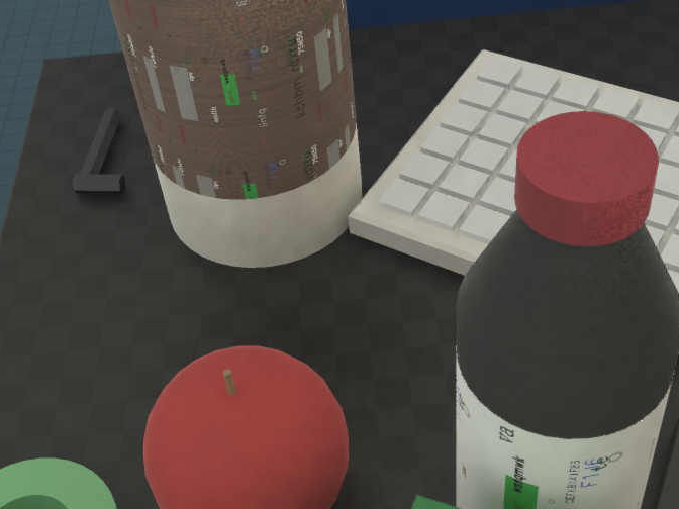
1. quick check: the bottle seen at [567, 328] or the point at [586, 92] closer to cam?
The bottle seen at [567, 328]
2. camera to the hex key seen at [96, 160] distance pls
Approx. 489 millimeters
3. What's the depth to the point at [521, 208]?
Approx. 232 millimeters
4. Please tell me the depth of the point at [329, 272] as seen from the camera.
Approx. 438 millimeters
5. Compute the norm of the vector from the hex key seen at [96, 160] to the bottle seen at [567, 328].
Approx. 307 millimeters
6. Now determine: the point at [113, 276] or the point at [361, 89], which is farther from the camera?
The point at [361, 89]
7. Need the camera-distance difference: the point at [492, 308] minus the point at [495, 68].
Approx. -247 millimeters
